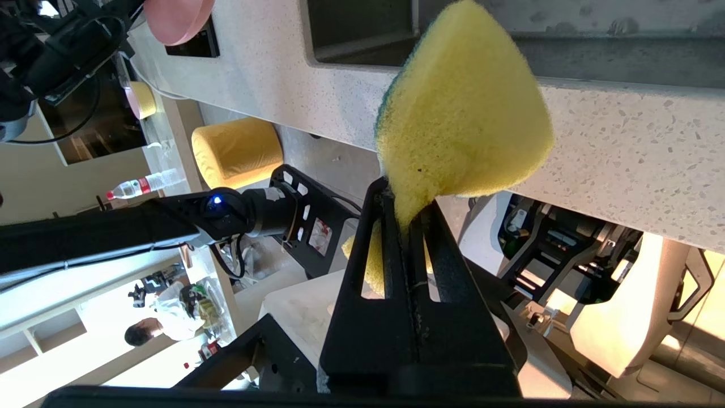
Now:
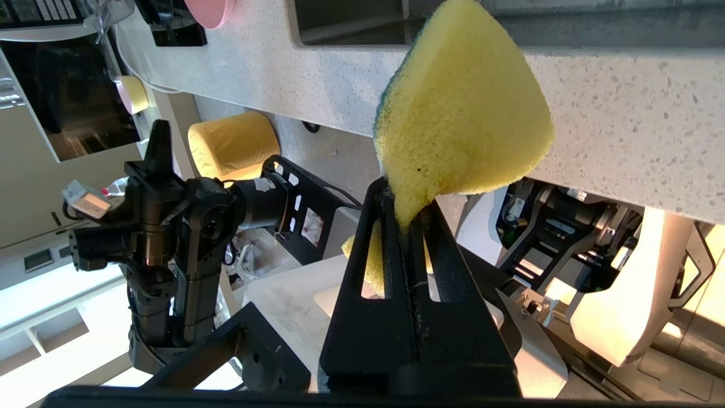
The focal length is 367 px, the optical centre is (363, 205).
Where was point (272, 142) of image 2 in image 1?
[275, 147]
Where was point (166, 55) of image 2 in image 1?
[177, 64]
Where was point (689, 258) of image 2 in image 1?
[688, 272]
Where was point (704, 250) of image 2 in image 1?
[704, 265]
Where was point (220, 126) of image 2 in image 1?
[224, 130]
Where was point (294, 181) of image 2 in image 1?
[303, 191]
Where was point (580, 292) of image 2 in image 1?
[580, 303]
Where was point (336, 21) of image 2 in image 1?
[349, 39]
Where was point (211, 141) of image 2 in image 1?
[214, 145]
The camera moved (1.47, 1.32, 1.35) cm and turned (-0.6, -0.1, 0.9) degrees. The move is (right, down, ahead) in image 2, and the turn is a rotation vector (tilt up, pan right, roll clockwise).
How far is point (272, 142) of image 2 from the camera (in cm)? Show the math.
Match in image 1: (275, 147)
Lens distortion: small
Without the rotation = (275, 147) rotated by (0.6, 0.1, -0.9) degrees = (275, 144)
Parallax in x = 275 - 272 = 3 px, too small to triangulate
Depth ≈ 241.5 cm
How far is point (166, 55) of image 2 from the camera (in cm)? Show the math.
Match in image 1: (177, 64)
Lens distortion: small
Without the rotation = (177, 64) rotated by (0.6, 0.1, -0.9) degrees = (175, 63)
Parallax in x = 175 - 166 = 9 px, too small to triangulate
Depth ≈ 87.6 cm
